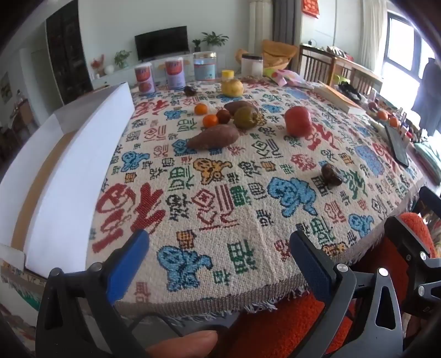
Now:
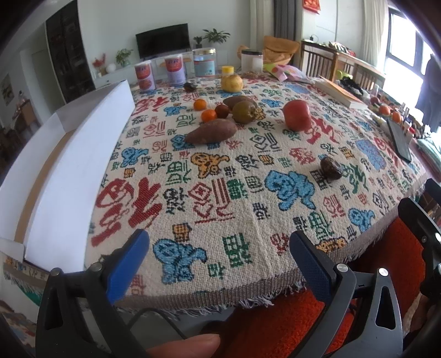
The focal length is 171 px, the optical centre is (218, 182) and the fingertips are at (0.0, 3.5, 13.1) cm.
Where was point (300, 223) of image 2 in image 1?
[302, 229]
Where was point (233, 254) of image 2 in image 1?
[238, 260]
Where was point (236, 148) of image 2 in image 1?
[238, 154]
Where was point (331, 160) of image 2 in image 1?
[331, 167]
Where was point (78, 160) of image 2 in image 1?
[78, 165]
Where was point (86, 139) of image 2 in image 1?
[86, 143]
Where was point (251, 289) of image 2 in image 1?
[256, 295]
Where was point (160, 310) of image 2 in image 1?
[164, 317]
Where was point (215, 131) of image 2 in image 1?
[218, 137]
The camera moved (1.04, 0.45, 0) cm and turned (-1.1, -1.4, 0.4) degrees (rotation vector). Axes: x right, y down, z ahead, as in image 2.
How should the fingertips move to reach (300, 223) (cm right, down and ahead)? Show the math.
Match in image 1: (302, 229)
Lens distortion: too large to triangulate
Depth ~ 19.0 cm
Right of the camera ~ 10.2 cm
Down from the camera ~ 5.1 cm
Offset = (right, down, depth) - fingertips = (10.2, 5.1, 19.0) - (0.0, 3.5, 13.1) = (10.2, 1.6, 5.9) cm
Is that point where the fingertips would close? no
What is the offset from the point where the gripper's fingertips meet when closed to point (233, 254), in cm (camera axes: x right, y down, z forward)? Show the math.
Match in image 1: (238, 260)
Lens distortion: small
Without the rotation = (238, 260) rotated by (1.1, 1.4, -0.4) degrees = (243, 256)
Disparity in x = 243 - 233 = 10 px
Pixels from centre = 243 - 218 = 25 px
Depth = (focal length * move right - pixels from centre * move ahead) / disparity = (171 * 1.04 - 25 * 0) / 10 = (177.84 - 0) / 10 = 177.84 / 10 = 17.8 cm
Right of the camera ~ 1.7 cm
Down from the camera ~ 8.0 cm
Offset = (right, down, depth) - fingertips = (1.7, 8.0, 17.8) - (0.0, 3.5, 13.1) = (1.7, 4.5, 4.7) cm
Is that point where the fingertips would close? no
